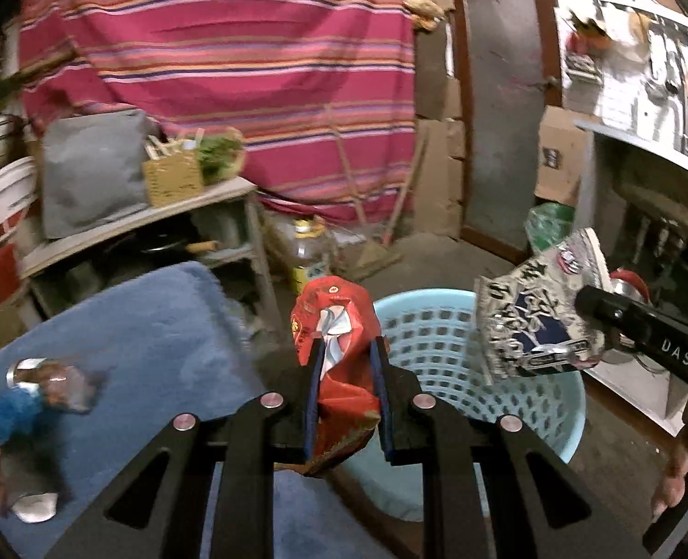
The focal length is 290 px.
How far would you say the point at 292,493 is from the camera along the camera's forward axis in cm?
14.5

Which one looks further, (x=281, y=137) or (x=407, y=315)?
(x=281, y=137)

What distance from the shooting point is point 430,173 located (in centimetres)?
150.7

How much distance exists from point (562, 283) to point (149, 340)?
391 mm

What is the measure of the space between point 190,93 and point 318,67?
0.548 m

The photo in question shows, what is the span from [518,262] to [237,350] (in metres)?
1.457

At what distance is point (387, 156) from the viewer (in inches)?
53.96

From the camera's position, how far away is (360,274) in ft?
4.290

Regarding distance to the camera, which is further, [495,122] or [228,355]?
[495,122]

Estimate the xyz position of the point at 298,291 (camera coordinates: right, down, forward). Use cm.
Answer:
(-18.0, 4.7, 112.1)

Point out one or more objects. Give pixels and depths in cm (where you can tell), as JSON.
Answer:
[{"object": "blue cloth-covered table", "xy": [152, 334], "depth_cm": 27.2}, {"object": "crumpled red snack wrapper", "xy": [333, 324], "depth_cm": 11.8}, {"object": "blue wrapper", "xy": [8, 408]}, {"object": "light blue basket", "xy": [444, 334], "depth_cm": 33.9}]

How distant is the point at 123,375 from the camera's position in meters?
0.220

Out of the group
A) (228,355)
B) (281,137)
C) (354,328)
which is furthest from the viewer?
(281,137)

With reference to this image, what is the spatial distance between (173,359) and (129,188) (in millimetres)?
632

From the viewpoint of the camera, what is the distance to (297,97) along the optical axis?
1026mm

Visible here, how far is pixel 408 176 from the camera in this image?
4.815ft

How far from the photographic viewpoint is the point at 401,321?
0.324m

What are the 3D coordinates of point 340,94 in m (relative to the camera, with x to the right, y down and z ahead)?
(-0.019, -0.855, 1.132)
